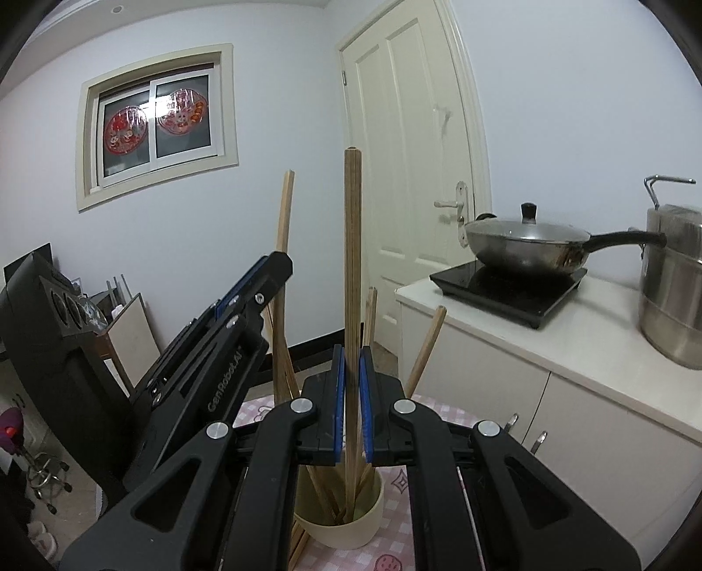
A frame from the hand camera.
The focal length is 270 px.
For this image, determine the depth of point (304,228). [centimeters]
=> 154.5 centimeters
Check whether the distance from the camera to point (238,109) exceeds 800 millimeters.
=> yes
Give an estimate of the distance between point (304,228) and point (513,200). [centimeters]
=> 113.3 centimeters
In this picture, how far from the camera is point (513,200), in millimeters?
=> 737 millimeters
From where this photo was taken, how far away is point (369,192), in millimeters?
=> 1463 millimeters
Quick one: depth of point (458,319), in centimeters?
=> 46.8 centimeters
